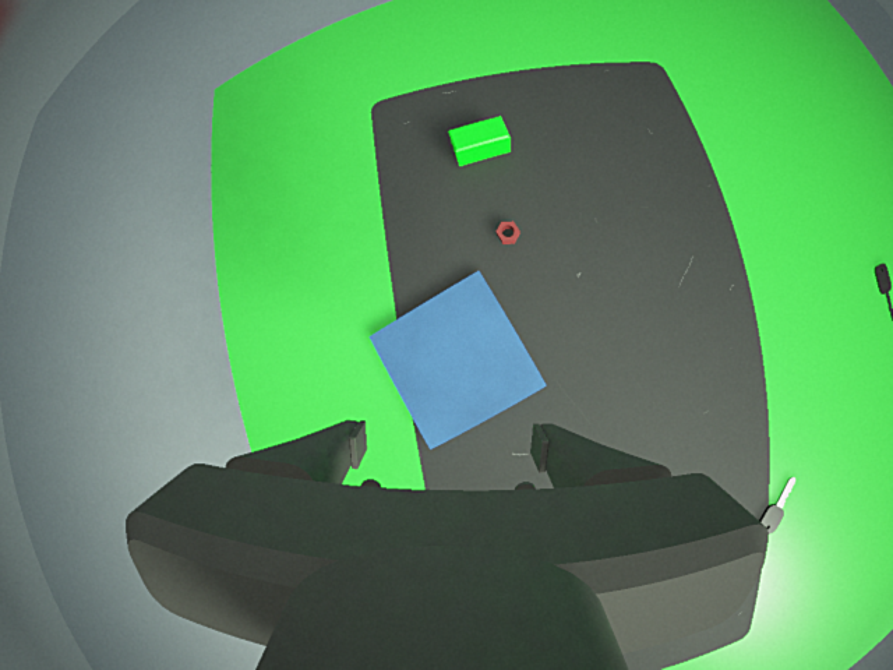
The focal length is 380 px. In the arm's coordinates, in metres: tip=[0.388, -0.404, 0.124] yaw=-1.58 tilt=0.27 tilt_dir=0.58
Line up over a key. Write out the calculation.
Key: pixel (776, 510)
Spot straight below the gripper: (473, 407)
Gap right in the picture ≈ 0.234 m
Gap up in the picture ≈ -0.085 m
Picture right, in the arm's axes = (cos(yaw), sin(yaw)) = (cos(-1.58), sin(-1.58)) = (-0.009, -1.000)
Picture up, in the arm's axes = (-sin(yaw), cos(yaw)) = (1.000, -0.009)
Move = gap right * picture right + gap up * picture up = 0.234 * (-0.009, -1.000) + (-0.085) * (1.000, -0.009) = (-0.087, -0.233) m
Target = tip + move = (0.388, -0.404) + (-0.087, -0.233) = (0.301, -0.637) m
Distance to move = sqrt((-0.087)^2 + (-0.233)^2) = 0.249 m
Lined up to begin with (within 0.02 m)? 0.249 >= 0.02, so no
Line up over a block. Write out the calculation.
Block: pixel (480, 140)
Spot straight below the gripper: (473, 407)
Gap right in the picture ≈ 0.005 m
Gap up in the picture ≈ 0.168 m
Picture right, in the arm's axes = (cos(yaw), sin(yaw)) = (cos(-1.58), sin(-1.58)) = (-0.009, -1.000)
Picture up, in the arm's axes = (-sin(yaw), cos(yaw)) = (1.000, -0.009)
Move = gap right * picture right + gap up * picture up = 0.005 * (-0.009, -1.000) + 0.168 * (1.000, -0.009) = (0.168, -0.007) m
Target = tip + move = (0.388, -0.404) + (0.168, -0.007) = (0.556, -0.411) m
Distance to move = sqrt(0.168^2 + (-0.007)^2) = 0.168 m
Lined up to begin with (within 0.02 m)? 0.168 >= 0.02, so no
